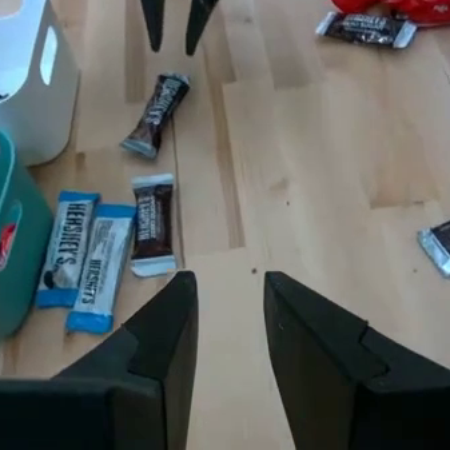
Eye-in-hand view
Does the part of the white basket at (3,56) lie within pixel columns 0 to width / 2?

Yes

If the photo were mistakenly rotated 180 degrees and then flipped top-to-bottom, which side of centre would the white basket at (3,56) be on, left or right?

Right

